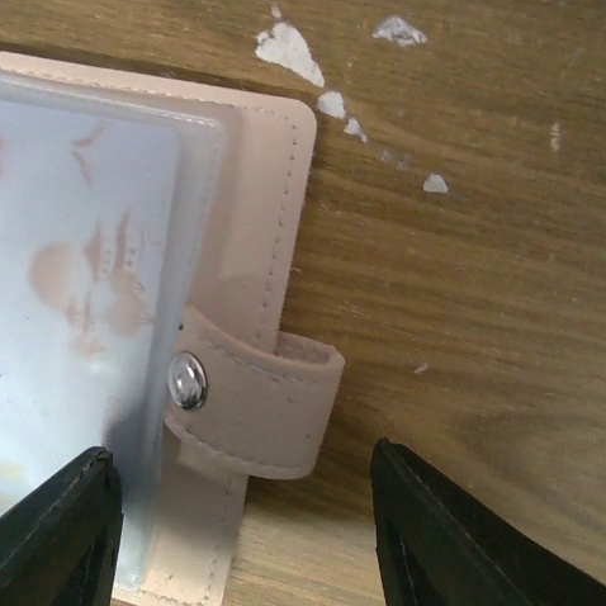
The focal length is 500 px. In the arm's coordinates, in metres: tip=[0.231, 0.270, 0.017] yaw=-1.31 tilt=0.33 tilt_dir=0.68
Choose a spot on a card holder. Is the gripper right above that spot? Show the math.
Card holder: at (257, 422)
Spot straight below the gripper: (249, 464)
Error right in the image ≈ 0.003 m
Error up in the image ≈ 0.016 m
Image right, in the arm's axes = (cos(yaw), sin(yaw)) = (cos(-1.31), sin(-1.31)) = (0.258, -0.966)
Image up, in the arm's axes = (-sin(yaw), cos(yaw)) = (0.966, 0.258)
Move = error right · image right + error up · image up = 0.003 · (0.258, -0.966) + 0.016 · (0.966, 0.258) = (0.016, 0.001) m
Target = tip + move = (0.231, 0.270) + (0.016, 0.001) = (0.247, 0.271) m
Distance to move = √(0.016² + 0.001²) = 0.016 m
Lined up (within 0.02 m)? 0.016 < 0.02, so yes
